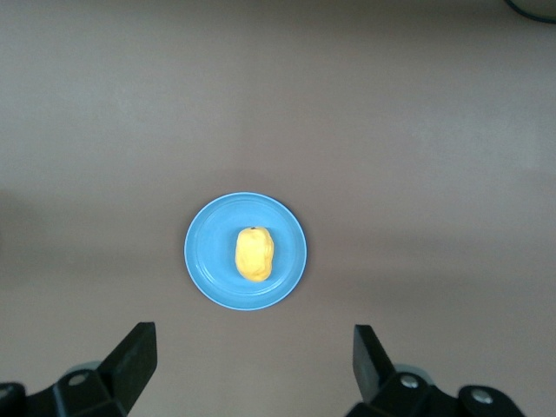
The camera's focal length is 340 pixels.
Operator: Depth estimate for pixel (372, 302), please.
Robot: ~22.8 inches
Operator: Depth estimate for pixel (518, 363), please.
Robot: ~23.3 inches
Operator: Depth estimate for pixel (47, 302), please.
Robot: ~23.0 inches
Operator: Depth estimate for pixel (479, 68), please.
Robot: ~20.6 inches
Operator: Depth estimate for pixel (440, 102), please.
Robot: ~20.9 inches
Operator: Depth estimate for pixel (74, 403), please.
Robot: ~3.7 inches
